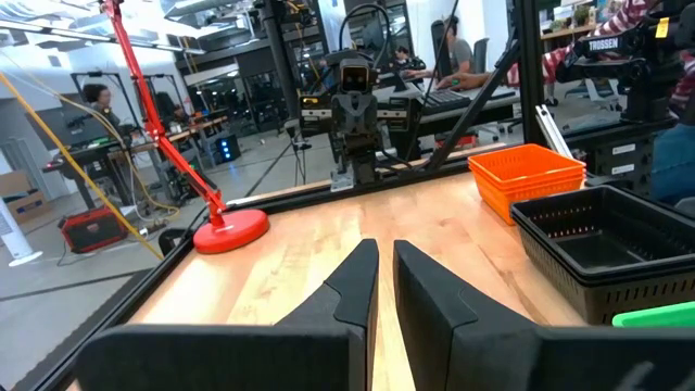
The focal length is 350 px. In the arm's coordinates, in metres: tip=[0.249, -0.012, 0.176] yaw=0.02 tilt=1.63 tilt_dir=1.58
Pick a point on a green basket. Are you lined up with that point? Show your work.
Green basket: at (674, 315)
Going straight down, the gripper lands: below the picture
Gap right in the picture ≈ 0.164 m
Gap up in the picture ≈ 0.085 m
Picture right, in the arm's axes = (cos(yaw), sin(yaw)) = (cos(0.02), sin(0.02)) = (1.000, 0.020)
Picture up, in the arm's axes = (-sin(yaw), cos(yaw)) = (-0.020, 1.000)
Move = gap right * picture right + gap up * picture up = 0.164 * (1.000, 0.020) + 0.085 * (-0.020, 1.000) = (0.162, 0.088) m
Goal = tip + move = (0.249, -0.012) + (0.162, 0.088) = (0.411, 0.076) m
Length of the move = sqrt(0.162^2 + 0.088^2) = 0.184 m
Lined up (within 0.02 m)? 0.184 >= 0.02, so no
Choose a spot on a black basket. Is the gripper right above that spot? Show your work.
Black basket: at (609, 244)
Going straight down, the gripper lands: below the picture
Gap right in the picture ≈ 0.248 m
Gap up in the picture ≈ 0.264 m
Picture right, in the arm's axes = (cos(yaw), sin(yaw)) = (cos(0.02), sin(0.02)) = (1.000, 0.020)
Picture up, in the arm's axes = (-sin(yaw), cos(yaw)) = (-0.020, 1.000)
Move = gap right * picture right + gap up * picture up = 0.248 * (1.000, 0.020) + 0.264 * (-0.020, 1.000) = (0.243, 0.269) m
Goal = tip + move = (0.249, -0.012) + (0.243, 0.269) = (0.492, 0.257) m
Length of the move = sqrt(0.243^2 + 0.269^2) = 0.363 m
Lined up (within 0.02 m)? 0.363 >= 0.02, so no
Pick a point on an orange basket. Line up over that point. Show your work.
Orange basket: at (525, 184)
Going straight down, the gripper lands: below the picture
Gap right in the picture ≈ 0.198 m
Gap up in the picture ≈ 0.350 m
Picture right, in the arm's axes = (cos(yaw), sin(yaw)) = (cos(0.02), sin(0.02)) = (1.000, 0.020)
Picture up, in the arm's axes = (-sin(yaw), cos(yaw)) = (-0.020, 1.000)
Move = gap right * picture right + gap up * picture up = 0.198 * (1.000, 0.020) + 0.350 * (-0.020, 1.000) = (0.191, 0.354) m
Goal = tip + move = (0.249, -0.012) + (0.191, 0.354) = (0.440, 0.342) m
Length of the move = sqrt(0.191^2 + 0.354^2) = 0.402 m
Lined up before the move (within 0.02 m)? 0.402 >= 0.02, so no
